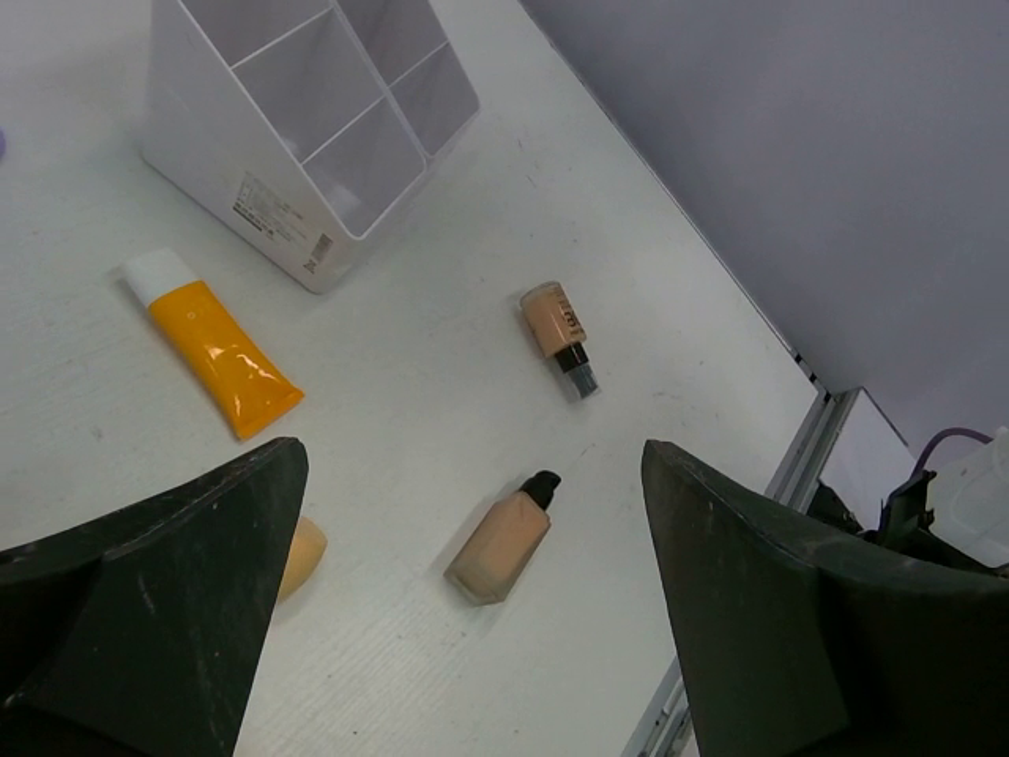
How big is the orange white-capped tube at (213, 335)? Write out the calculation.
Physical span ≈ 11.8 cm
Endpoints: (153, 253), (274, 420)
Span in the image = √((274 − 153)² + (420 − 253)²) = 206 px
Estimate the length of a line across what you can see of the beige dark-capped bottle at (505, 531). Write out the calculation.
Physical span ≈ 3.6 cm
Endpoints: (485, 517), (533, 551)
Span in the image = √((533 − 485)² + (551 − 517)²) = 59 px
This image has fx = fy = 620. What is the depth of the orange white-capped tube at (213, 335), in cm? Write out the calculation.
Distance from the camera = focal length × physical span ÷ span in the image = 620 × 11.8 ÷ 206 = 35.5 cm
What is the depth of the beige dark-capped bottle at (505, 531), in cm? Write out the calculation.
Distance from the camera = focal length × physical span ÷ span in the image = 620 × 3.6 ÷ 59 = 37.8 cm
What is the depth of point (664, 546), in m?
0.132
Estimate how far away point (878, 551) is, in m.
0.083
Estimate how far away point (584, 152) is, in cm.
64.8
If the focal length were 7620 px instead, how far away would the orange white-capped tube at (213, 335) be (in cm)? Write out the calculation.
Distance from the camera = focal length × physical span ÷ span in the image = 7620 × 11.8 ÷ 206 = 436.5 cm
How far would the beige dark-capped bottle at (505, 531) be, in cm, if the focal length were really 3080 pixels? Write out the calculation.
Distance from the camera = focal length × physical span ÷ span in the image = 3080 × 3.6 ÷ 59 = 187.9 cm
